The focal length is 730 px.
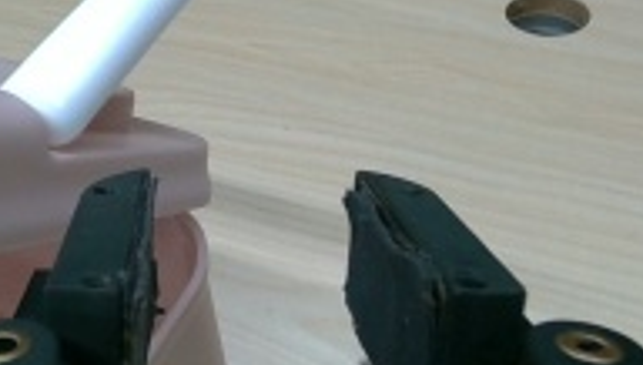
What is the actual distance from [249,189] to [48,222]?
24.4cm

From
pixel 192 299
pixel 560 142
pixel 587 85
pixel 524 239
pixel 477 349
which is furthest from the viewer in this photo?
pixel 587 85

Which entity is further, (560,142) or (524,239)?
(560,142)

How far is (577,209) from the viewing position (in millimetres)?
382

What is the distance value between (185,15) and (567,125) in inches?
10.35

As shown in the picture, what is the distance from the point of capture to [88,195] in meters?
0.092

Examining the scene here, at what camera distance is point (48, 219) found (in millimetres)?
154

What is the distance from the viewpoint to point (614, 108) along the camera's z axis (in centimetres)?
43.2

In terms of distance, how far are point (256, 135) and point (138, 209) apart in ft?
1.114

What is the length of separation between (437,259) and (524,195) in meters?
0.320

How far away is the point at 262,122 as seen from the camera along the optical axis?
1.424 feet

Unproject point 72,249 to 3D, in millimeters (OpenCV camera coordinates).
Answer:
(-28, 7, 77)

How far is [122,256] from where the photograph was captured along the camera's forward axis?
0.250ft

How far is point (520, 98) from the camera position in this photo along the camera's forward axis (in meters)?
0.441

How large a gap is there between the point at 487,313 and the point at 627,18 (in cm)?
46.1

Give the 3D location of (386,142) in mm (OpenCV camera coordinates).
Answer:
(34, -22, 421)

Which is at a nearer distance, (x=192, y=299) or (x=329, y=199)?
(x=192, y=299)

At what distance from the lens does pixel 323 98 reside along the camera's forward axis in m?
0.448

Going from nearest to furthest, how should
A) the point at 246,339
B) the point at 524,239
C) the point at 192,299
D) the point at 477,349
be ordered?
the point at 477,349, the point at 192,299, the point at 246,339, the point at 524,239

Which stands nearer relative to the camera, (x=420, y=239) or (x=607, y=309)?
(x=420, y=239)

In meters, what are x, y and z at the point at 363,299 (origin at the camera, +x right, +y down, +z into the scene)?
(0.005, 0.015, 0.097)

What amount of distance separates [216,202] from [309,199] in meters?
0.050

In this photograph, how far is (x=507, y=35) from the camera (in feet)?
1.585
